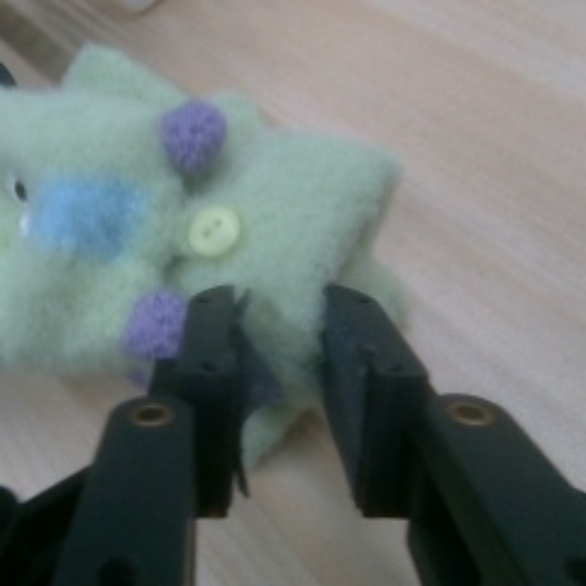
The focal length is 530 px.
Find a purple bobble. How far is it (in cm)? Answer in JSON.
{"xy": [155, 323], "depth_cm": 9.7}
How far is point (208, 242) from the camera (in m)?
0.102
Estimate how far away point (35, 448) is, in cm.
14.3
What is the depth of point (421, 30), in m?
0.172
